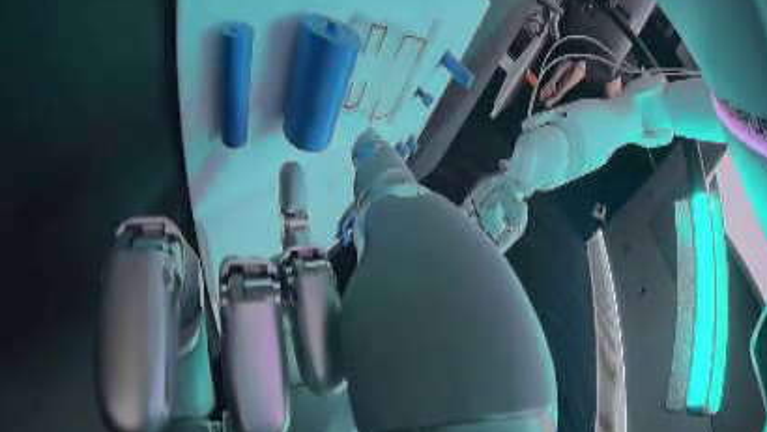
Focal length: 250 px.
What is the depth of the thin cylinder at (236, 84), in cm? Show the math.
Physical size ≈ 4.9 cm
Edge pixels: (236, 23), (236, 146)
Size in pixels = 146 - 23 = 123 px
Distance = focal length × physical size / size in pixels = 250 × 4.9 / 123 = 10.0 cm
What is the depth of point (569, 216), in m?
2.099
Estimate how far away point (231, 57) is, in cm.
8.9
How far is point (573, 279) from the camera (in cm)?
163.5
